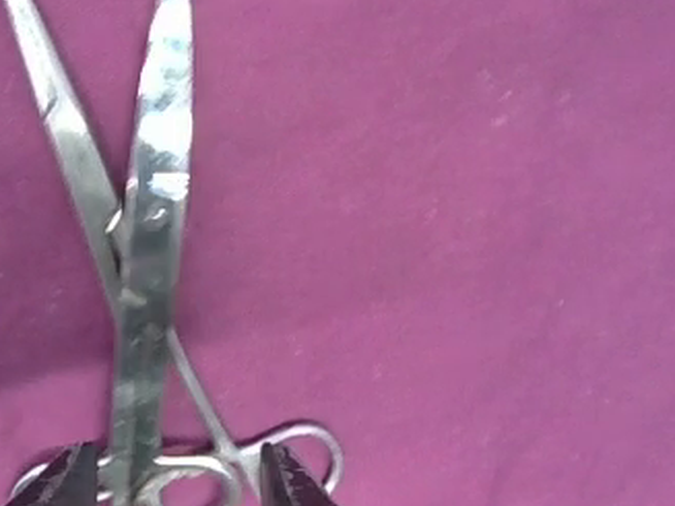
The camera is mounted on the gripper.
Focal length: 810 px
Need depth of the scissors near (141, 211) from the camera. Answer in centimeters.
It's 15.0 cm away.
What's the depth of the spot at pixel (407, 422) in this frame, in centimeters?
Its depth is about 20.5 cm.
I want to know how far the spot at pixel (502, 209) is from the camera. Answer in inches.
7.2 in or so.
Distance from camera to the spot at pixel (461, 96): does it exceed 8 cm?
Yes
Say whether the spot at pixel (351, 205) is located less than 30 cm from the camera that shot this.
Yes
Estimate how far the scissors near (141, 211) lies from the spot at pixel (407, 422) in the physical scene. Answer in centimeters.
It's about 9.2 cm.
